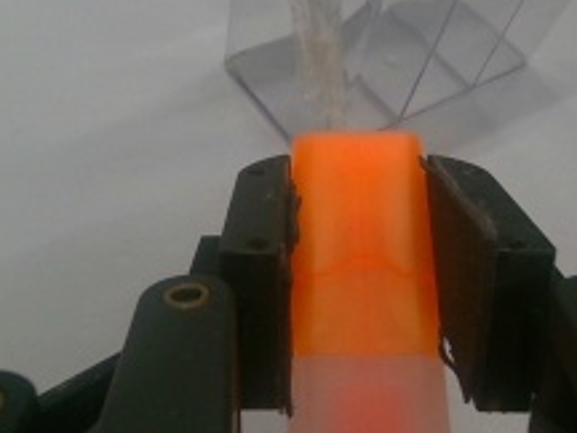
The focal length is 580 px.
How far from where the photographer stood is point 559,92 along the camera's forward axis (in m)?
0.249

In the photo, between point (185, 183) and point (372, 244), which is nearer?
point (372, 244)

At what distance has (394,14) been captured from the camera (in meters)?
0.159

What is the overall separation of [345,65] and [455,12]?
0.038 meters

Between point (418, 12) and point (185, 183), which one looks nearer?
point (418, 12)

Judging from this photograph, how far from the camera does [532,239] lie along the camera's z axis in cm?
7.5

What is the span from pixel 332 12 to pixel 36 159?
10.3 cm

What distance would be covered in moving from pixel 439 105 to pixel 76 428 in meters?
0.194

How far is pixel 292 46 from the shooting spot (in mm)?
196

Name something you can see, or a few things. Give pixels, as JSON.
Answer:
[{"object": "orange marker", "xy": [356, 239]}]

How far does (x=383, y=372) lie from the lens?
7.6 centimetres

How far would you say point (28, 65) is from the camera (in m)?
0.205

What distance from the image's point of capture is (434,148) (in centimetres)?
21.6

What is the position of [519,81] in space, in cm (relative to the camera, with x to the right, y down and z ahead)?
(10.1, -5.9, 24.8)

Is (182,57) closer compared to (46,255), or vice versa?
(46,255)

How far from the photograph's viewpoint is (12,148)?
0.606 feet

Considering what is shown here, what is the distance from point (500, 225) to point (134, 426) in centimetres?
5.1

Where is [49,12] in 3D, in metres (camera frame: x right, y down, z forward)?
(-0.093, -0.079, 0.223)
